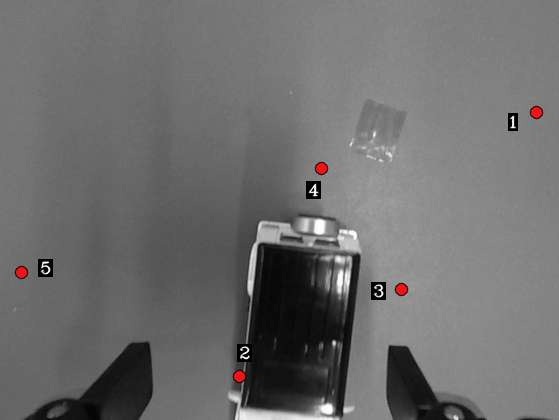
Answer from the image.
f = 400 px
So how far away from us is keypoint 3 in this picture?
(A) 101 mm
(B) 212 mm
B
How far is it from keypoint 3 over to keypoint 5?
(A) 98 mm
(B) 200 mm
B
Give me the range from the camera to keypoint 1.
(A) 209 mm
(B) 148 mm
A
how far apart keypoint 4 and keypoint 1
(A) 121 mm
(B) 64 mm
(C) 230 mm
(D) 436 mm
A
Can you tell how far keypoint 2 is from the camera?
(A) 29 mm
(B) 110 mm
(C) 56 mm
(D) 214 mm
D
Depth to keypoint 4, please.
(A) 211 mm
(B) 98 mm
A
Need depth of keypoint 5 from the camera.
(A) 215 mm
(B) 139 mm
A
